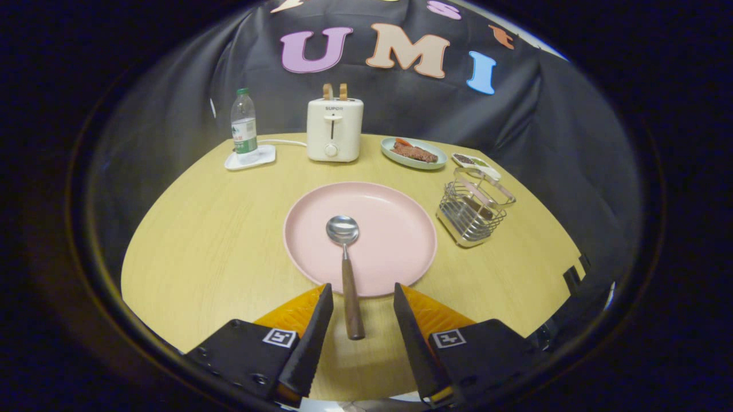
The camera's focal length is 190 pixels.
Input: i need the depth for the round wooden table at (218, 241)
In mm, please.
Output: 212mm.
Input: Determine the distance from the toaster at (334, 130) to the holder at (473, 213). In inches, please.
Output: 12.8in.
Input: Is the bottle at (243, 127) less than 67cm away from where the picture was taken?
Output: Yes.
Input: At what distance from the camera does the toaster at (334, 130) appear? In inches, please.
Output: 14.1in.
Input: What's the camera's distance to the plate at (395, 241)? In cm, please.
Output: 26.1cm.
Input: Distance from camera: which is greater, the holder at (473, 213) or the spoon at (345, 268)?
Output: The holder.
